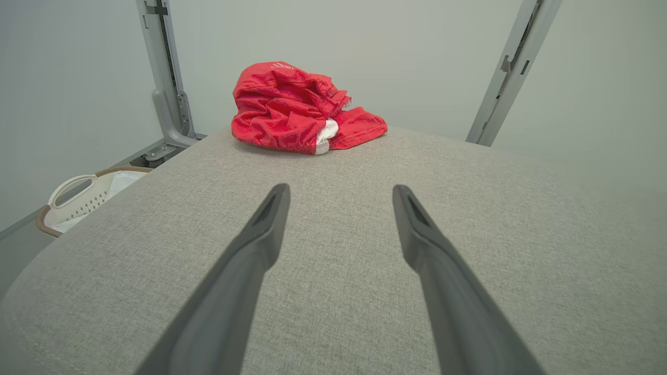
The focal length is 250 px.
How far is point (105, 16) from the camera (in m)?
0.61
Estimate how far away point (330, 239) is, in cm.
24.0
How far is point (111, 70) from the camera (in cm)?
66.3
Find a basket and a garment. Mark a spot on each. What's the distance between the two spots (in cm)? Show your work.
Basket: pixel (83, 195), depth: about 59.5 cm
Garment: pixel (300, 109), depth: about 36.2 cm
Gap across the image: about 58.5 cm
Depth gap = 59.5 - 36.2 = 23.3 cm
Straight-line distance = sqrt(gap across the image^2 + depth gap^2) = sqrt(58.5^2 + 23.3^2) = 63.0 cm
